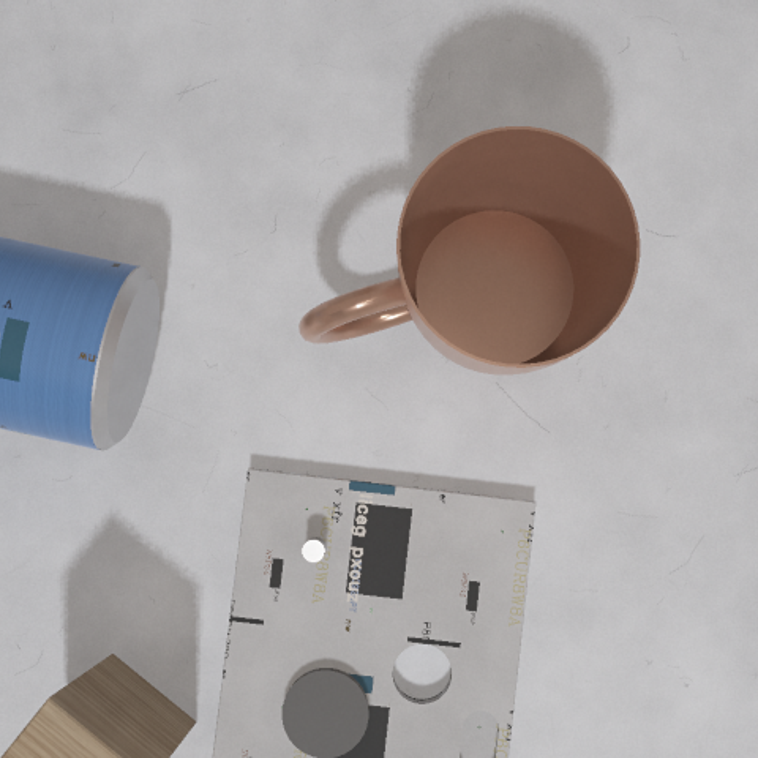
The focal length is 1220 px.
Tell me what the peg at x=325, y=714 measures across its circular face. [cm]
3.5
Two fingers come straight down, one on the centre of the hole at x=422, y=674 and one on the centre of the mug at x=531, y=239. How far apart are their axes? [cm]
16.3
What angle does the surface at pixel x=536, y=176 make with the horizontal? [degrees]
87
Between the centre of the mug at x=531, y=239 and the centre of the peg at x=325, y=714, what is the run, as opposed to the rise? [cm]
18.9
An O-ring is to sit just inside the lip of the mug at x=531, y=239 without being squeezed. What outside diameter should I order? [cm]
8.0
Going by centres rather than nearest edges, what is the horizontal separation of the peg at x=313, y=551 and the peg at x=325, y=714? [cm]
6.7
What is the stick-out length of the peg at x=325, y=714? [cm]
0.6
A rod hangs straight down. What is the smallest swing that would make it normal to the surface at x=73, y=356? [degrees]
6
